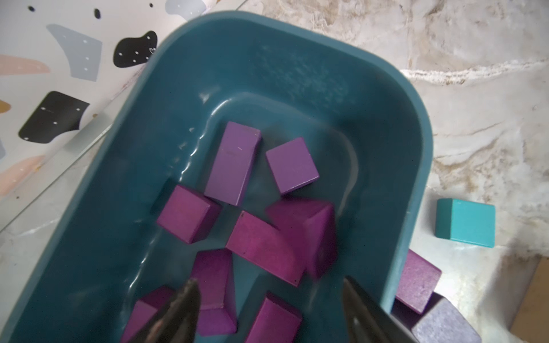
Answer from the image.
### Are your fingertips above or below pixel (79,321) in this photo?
Above.

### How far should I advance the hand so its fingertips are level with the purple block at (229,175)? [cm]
Roughly 6.7 cm.

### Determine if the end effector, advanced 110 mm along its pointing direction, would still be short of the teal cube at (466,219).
No.

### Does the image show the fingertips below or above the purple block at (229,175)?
Below.

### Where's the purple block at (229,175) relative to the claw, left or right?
Left.

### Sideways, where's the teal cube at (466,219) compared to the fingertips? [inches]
Right: 5.5 in.

